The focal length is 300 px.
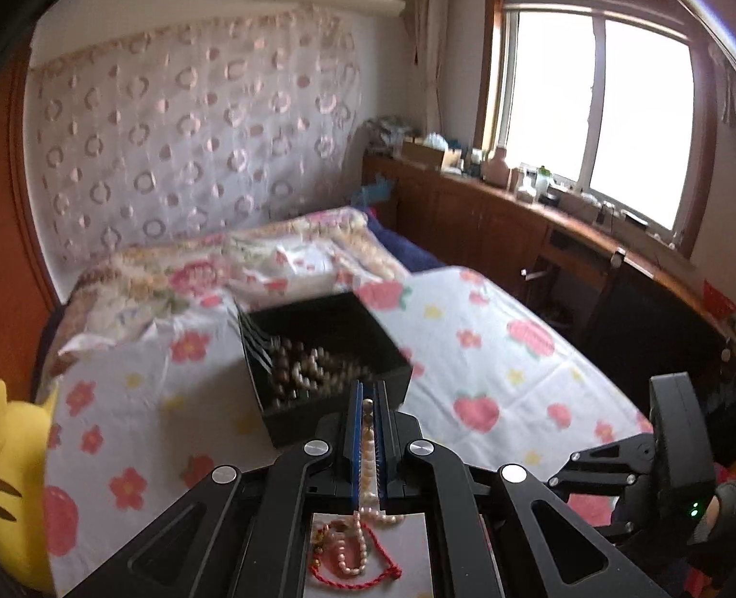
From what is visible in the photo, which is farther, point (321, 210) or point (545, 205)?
point (321, 210)

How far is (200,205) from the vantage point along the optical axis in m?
1.63

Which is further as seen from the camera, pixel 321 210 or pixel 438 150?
pixel 321 210

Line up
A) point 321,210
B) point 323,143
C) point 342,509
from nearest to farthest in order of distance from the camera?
point 342,509 → point 323,143 → point 321,210

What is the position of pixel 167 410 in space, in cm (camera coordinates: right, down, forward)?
(-19.6, 10.6, 22.5)

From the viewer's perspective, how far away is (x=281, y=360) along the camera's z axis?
0.868 feet

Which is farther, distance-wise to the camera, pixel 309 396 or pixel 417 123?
pixel 417 123

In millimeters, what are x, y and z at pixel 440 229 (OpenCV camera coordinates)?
(420, -409, 1664)

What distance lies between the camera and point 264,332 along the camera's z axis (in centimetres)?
28.7

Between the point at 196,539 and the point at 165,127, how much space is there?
6.517 ft

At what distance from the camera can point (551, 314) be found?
1.35 metres

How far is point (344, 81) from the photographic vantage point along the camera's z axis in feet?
5.43

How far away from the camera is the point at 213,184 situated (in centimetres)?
161.2

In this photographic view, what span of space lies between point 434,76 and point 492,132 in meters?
0.57

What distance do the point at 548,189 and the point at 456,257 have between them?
68.8 cm

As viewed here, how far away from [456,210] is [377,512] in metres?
1.57

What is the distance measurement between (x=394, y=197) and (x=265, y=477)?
1.98 meters

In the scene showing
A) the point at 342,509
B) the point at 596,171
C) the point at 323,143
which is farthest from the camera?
the point at 323,143

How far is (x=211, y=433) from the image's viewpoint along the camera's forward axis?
8.54 inches

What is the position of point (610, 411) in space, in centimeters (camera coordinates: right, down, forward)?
(29.9, 13.3, 25.3)

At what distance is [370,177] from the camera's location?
6.809ft

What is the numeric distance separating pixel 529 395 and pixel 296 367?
0.816 ft

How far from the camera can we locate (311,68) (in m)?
1.49
